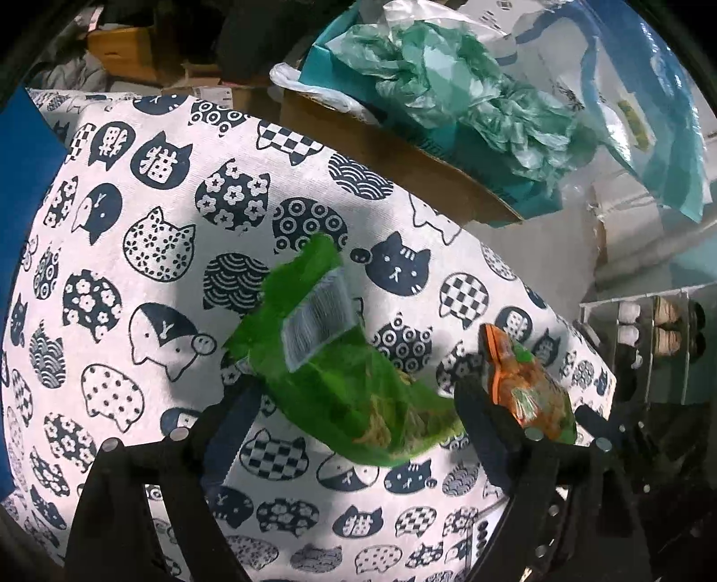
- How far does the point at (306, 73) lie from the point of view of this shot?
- 19.4 centimetres
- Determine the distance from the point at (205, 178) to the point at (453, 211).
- 32.0 centimetres
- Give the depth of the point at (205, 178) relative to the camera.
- 12.2 centimetres
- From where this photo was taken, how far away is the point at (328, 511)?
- 14.5 centimetres
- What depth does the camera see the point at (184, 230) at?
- 12.1 centimetres
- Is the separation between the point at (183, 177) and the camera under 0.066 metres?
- no
